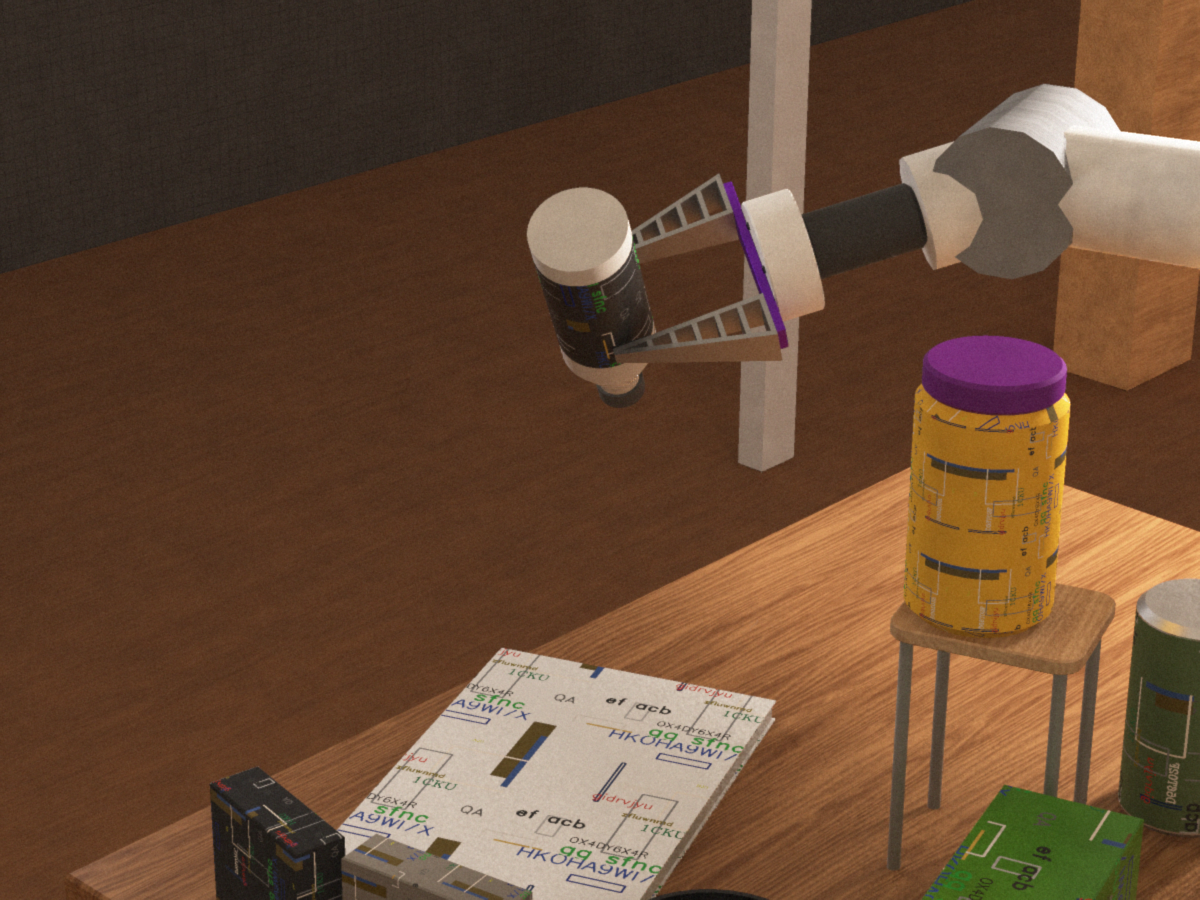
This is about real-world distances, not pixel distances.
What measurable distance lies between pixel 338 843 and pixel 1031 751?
1.386ft

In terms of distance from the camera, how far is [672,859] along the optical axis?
1.402 m

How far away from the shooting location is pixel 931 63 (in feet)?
19.052

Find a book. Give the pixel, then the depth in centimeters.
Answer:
(566, 777), 146.1 centimeters

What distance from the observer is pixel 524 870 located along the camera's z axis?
137.8cm

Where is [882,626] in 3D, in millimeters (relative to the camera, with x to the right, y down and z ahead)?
(169, 106, 1649)

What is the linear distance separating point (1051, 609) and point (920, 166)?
1.274 ft

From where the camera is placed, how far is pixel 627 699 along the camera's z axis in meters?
1.540

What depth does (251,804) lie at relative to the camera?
4.334 feet

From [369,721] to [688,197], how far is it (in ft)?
5.390

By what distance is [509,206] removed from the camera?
4.935m

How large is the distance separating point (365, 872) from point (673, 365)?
2.997m

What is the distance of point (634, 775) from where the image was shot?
4.802 feet

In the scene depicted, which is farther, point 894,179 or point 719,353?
point 894,179

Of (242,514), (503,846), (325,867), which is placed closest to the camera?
(325,867)

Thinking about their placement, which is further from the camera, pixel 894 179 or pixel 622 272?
pixel 894 179

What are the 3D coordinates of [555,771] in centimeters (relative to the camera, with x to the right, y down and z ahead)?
(-2.4, 17.1, 146.7)

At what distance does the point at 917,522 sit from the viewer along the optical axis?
4.358 feet

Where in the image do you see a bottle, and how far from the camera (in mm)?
(592,287), 1595 mm
